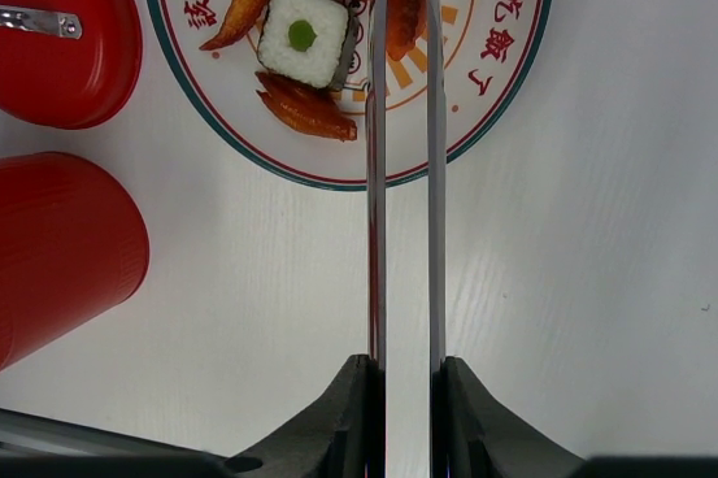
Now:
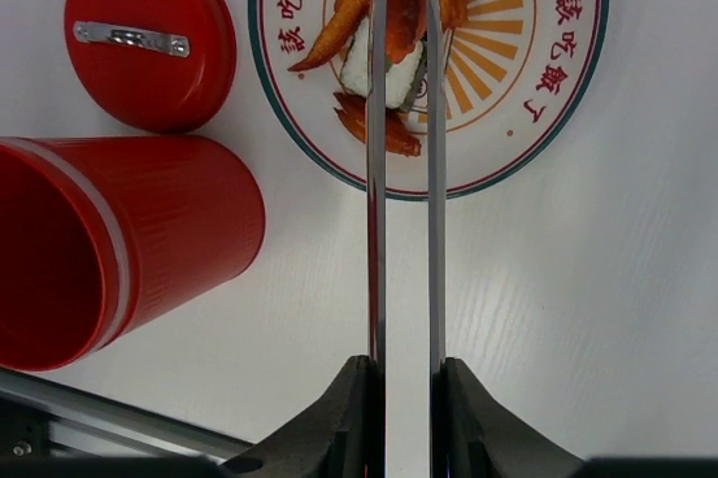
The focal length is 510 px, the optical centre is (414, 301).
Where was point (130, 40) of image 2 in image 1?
[9, 22]
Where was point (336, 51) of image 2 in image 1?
[252, 24]
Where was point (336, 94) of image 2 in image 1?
[258, 74]
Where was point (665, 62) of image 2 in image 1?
[622, 20]
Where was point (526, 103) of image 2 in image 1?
[471, 73]
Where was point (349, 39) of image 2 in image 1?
[264, 9]
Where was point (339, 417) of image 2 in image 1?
on the gripper
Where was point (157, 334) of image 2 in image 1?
[93, 349]
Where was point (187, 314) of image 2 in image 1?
[123, 327]
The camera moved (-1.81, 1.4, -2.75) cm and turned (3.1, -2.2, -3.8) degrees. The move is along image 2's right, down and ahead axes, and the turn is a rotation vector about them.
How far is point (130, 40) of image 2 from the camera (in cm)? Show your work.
In image 1: (9, 22)
Lens distortion: small
Without the rotation = (9, 22) rotated by (-3.1, 2.2, 3.8) degrees = (68, 40)
Disparity in x = 68 − 130 = -62 px
Pixels from centre = 68 − 414 = -346 px
Depth = (focal length × move right − pixels from centre × move ahead) / disparity = (510 × (-1.81) − (-346) × (-2.75)) / (-62) = (-923.1 − 951.5) / (-62) = -1874.6 / (-62) = 30.2 cm
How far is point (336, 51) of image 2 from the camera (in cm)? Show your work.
In image 1: (252, 24)
Lens distortion: small
Without the rotation = (252, 24) rotated by (-3.1, 2.2, 3.8) degrees = (294, 52)
Disparity in x = 294 − 336 = -42 px
Pixels from centre = 294 − 414 = -120 px
Depth = (focal length × move right − pixels from centre × move ahead) / disparity = (510 × (-1.81) − (-120) × (-2.75)) / (-42) = (-923.1 − 330) / (-42) = -1253.1 / (-42) = 29.8 cm
